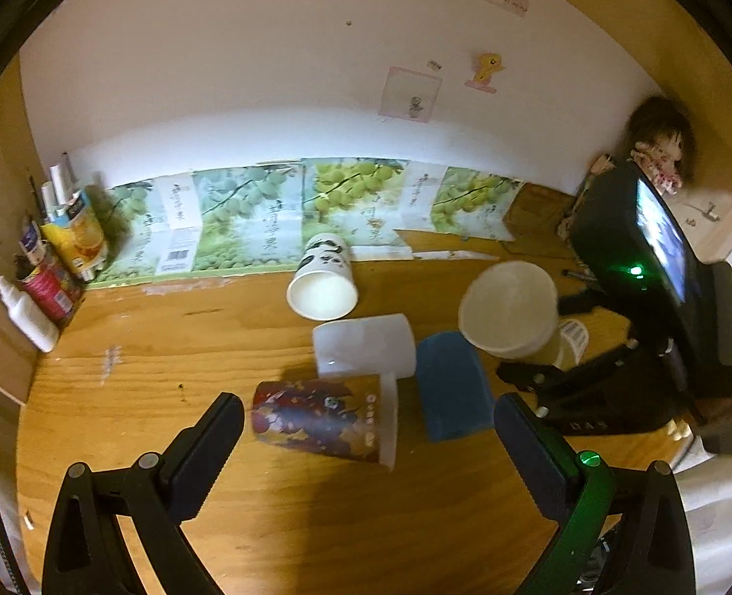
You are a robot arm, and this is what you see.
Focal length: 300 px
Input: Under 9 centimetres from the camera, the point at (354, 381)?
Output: No.
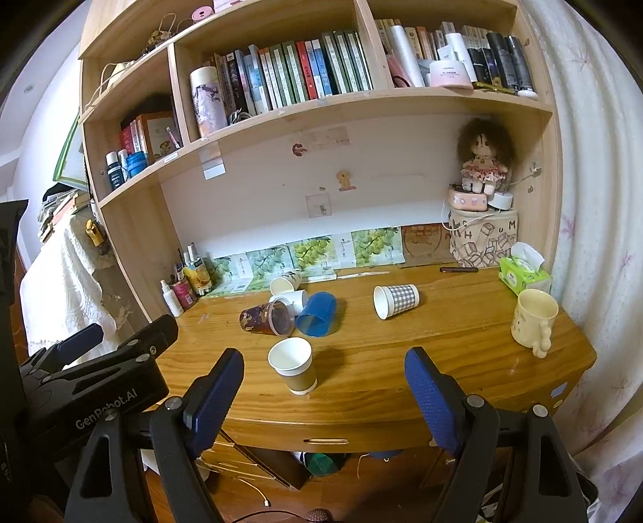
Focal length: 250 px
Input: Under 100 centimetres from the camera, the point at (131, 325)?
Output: Yes.
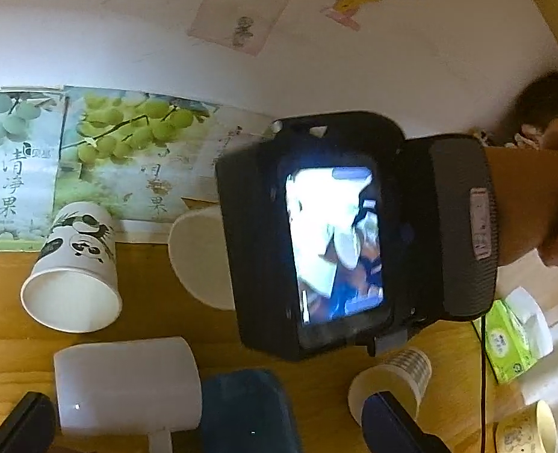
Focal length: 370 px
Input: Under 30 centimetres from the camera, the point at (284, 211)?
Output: Yes.
